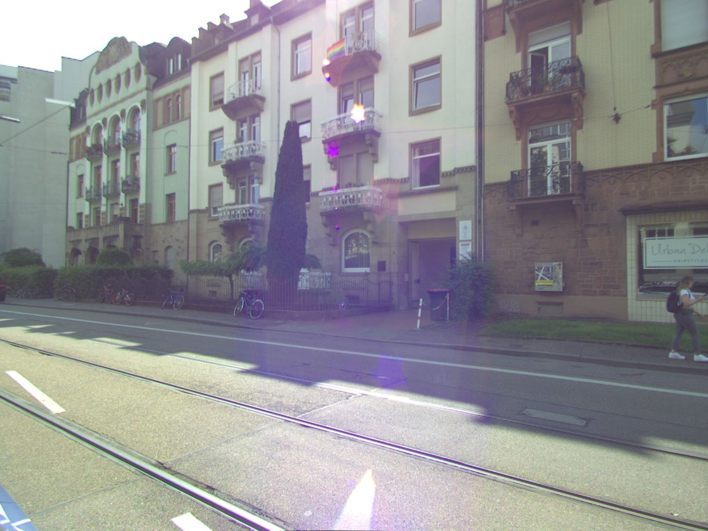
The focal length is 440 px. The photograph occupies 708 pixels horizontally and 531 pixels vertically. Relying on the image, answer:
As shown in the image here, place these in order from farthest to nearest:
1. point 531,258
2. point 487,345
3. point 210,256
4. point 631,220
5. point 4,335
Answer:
point 210,256
point 531,258
point 631,220
point 4,335
point 487,345

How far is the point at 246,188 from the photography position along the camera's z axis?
25793mm

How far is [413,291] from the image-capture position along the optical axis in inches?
824

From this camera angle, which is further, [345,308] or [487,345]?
[345,308]

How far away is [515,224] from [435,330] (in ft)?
20.9

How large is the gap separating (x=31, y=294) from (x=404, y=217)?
26461 millimetres

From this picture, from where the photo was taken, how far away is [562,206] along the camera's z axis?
16.2 m

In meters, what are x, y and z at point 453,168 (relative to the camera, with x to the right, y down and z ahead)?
(4.13, -3.95, 18.65)

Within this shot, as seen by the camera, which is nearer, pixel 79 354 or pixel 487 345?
pixel 79 354

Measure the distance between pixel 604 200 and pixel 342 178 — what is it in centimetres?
1124

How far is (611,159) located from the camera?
15366 mm

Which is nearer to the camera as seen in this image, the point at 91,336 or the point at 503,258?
the point at 91,336

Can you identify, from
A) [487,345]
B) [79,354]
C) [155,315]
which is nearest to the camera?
[79,354]

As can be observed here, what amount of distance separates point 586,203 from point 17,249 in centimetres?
5785

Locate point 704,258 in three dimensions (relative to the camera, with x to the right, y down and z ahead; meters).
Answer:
(10.62, -0.22, 13.88)

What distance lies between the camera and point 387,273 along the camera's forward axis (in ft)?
65.2

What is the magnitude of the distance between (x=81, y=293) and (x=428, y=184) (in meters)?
20.7

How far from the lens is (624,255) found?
15094mm

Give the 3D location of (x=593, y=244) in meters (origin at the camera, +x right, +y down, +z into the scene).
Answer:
(8.24, -0.70, 15.61)

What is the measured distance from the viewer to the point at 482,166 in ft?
59.5

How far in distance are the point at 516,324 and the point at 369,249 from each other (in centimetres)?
959

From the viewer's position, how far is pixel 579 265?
15847 millimetres

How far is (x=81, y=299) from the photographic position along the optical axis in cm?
2519
